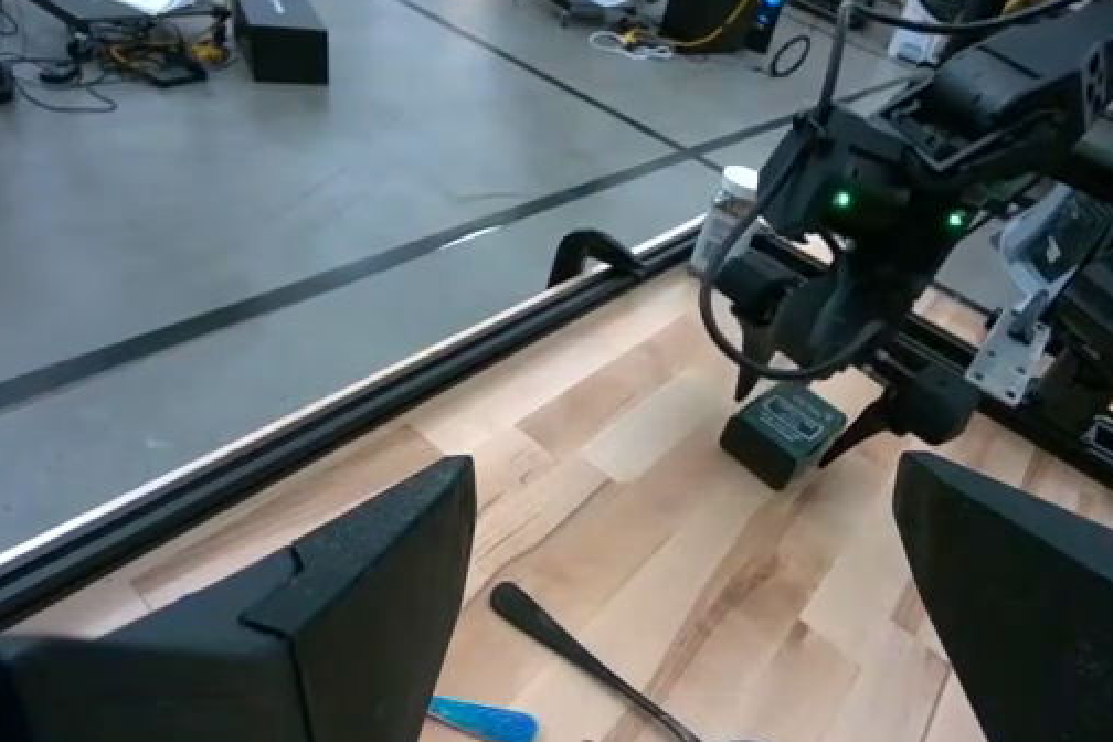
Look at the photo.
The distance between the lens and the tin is 50.9 centimeters.
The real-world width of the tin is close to 6.0 centimeters.
